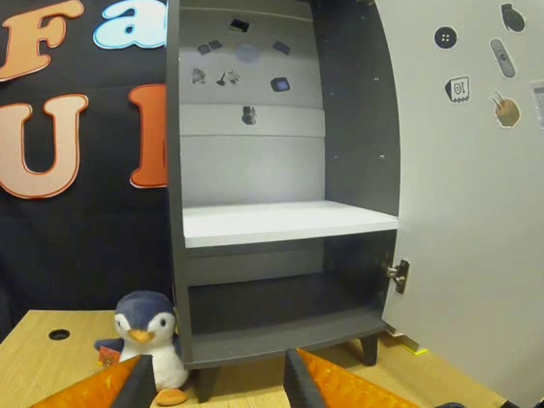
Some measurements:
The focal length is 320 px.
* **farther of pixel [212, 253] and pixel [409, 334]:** pixel [212, 253]
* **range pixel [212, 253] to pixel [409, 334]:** 0.42 m
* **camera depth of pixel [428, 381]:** 0.44 m
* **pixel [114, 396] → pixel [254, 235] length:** 0.30 m
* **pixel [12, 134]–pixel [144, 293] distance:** 0.66 m
